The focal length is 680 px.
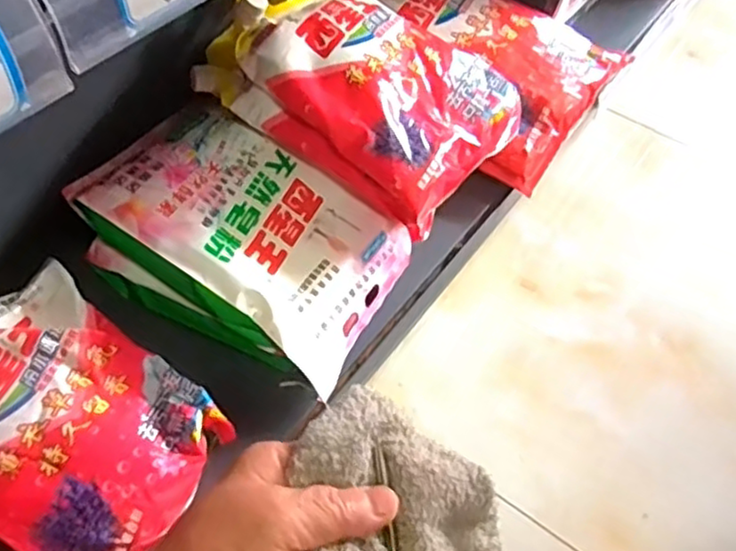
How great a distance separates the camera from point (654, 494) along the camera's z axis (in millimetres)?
859

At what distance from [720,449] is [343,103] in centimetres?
65.2

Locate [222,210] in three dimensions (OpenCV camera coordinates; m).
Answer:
(-0.155, -0.070, 0.707)

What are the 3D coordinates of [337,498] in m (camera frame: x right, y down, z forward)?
(-0.013, 0.094, 0.286)

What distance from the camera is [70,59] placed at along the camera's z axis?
0.711 ft

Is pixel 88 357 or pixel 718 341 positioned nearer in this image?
pixel 88 357

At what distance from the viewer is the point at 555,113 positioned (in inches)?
36.52

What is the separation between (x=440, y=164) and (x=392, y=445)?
45.5 cm

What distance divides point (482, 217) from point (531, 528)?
0.389 m

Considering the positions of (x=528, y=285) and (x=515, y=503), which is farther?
(x=528, y=285)

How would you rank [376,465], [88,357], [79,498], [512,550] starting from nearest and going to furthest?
[376,465], [79,498], [88,357], [512,550]

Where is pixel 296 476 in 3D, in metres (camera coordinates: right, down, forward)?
(-0.031, 0.087, 0.292)

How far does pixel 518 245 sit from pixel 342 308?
465 millimetres

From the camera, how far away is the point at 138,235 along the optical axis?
679mm

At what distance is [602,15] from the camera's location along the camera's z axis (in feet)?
3.953

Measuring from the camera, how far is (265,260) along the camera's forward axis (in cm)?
68.9

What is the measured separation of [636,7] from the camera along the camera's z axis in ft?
4.104

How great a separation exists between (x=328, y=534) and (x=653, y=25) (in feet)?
3.953

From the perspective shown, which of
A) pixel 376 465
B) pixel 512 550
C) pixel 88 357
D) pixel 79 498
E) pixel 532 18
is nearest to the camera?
pixel 376 465

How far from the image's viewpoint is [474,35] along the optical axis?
3.089 feet

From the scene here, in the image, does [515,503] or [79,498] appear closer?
[79,498]

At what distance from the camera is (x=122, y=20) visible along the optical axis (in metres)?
0.229

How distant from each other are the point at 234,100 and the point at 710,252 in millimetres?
811
